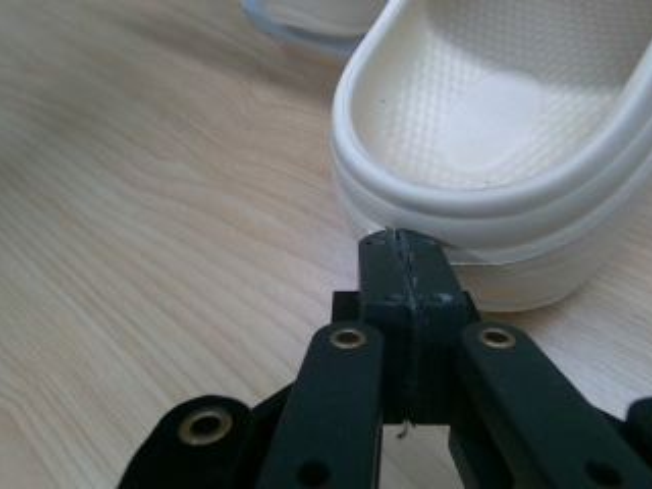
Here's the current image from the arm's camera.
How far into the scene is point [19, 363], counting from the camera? 18.8 cm
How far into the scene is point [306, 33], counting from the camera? 22.7 cm
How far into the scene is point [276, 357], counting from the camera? 15.5 cm
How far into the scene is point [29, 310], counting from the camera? 20.1 cm
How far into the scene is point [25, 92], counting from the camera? 29.5 cm
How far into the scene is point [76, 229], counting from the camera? 21.7 cm
